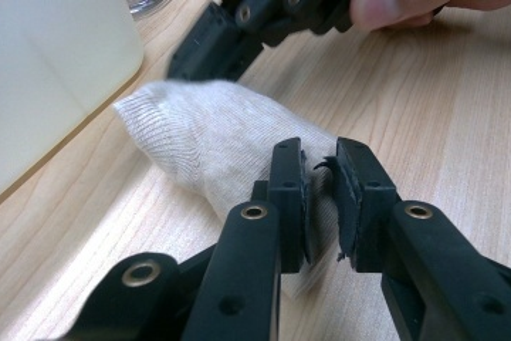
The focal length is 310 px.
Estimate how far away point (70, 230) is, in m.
0.119
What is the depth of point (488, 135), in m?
0.149
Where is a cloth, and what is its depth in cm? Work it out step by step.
Pixel: (205, 127)
Edges: (208, 200), (293, 114)
Size in the image = sqrt((293 - 208)**2 + (200 - 114)**2) = 121 px
Real size ~ 4.2 cm
Depth = focal length * real size / size in the image = 310 * 4.2 / 121 = 10.8 cm
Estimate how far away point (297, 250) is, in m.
0.075
